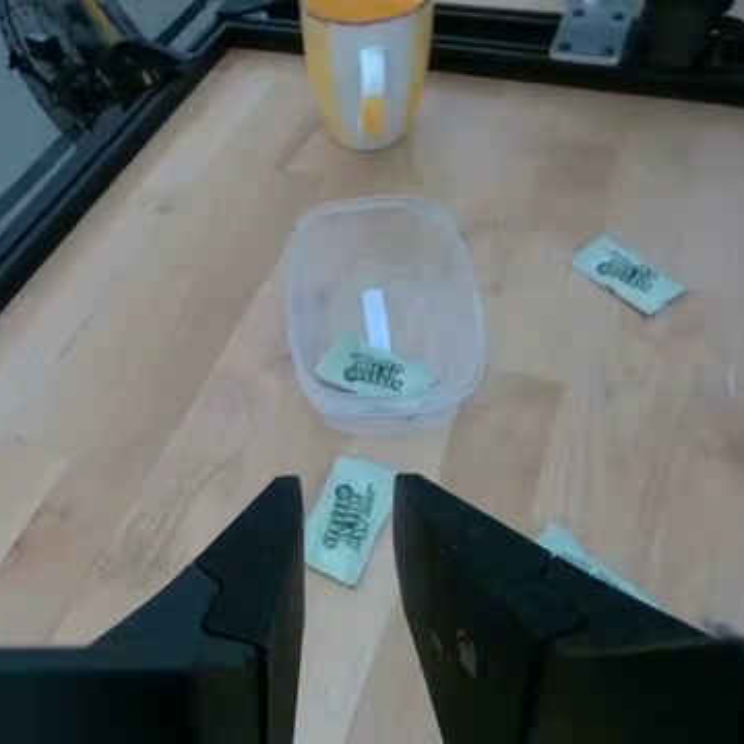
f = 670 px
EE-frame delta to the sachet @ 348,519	0.9in right / 4.7in down / 7.2in forward
